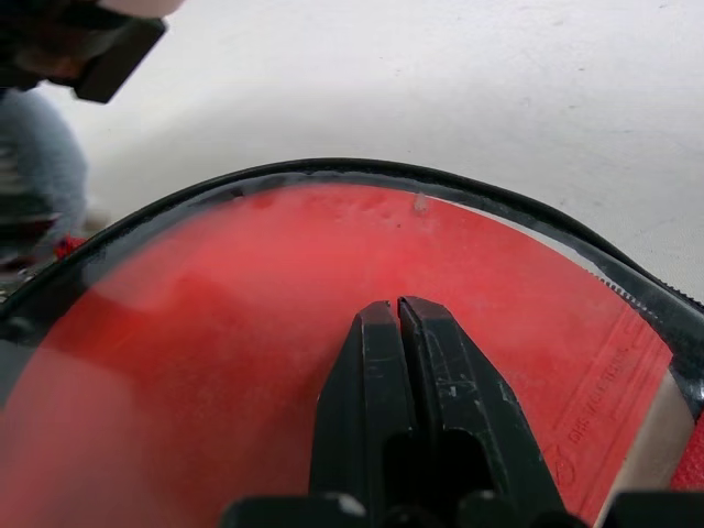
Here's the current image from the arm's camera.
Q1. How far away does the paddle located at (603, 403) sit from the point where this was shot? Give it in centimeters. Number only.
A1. 10.0

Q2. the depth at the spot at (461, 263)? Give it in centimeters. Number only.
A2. 12.7

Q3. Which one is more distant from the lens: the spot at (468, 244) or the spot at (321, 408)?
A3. spot at (468, 244)

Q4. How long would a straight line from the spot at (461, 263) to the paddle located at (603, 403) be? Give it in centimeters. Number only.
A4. 5.0

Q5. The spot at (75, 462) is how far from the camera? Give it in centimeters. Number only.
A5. 10.3

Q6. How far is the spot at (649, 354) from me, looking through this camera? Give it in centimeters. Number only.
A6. 10.6

